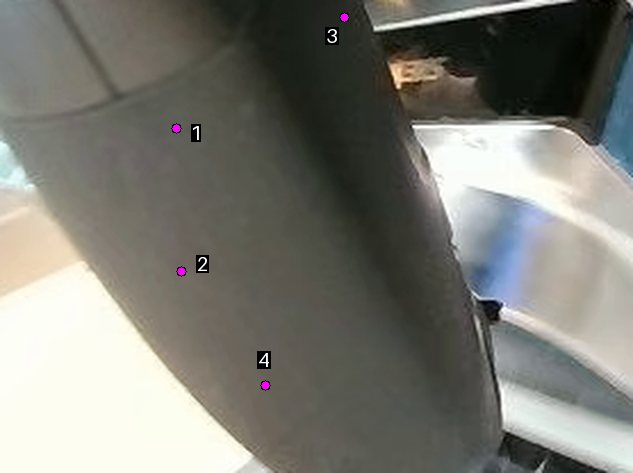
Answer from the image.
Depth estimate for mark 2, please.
Around 74 mm.
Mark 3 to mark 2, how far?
approx 31 mm
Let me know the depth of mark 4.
It's roughly 86 mm from the lens.
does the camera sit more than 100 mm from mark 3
no
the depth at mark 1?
62 mm.
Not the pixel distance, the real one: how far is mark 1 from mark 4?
Best guess: 36 mm.
